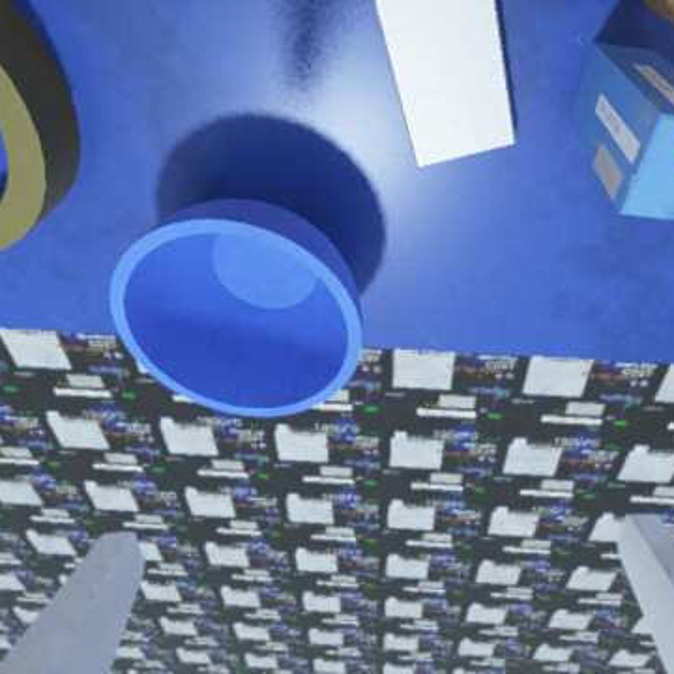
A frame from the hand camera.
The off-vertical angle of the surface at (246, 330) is 34 deg.
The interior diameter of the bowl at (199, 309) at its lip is 8cm.
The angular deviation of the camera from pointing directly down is 41 deg.
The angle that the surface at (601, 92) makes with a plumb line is 0 deg.
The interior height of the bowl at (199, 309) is 4cm.
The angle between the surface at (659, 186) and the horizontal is 0 deg.
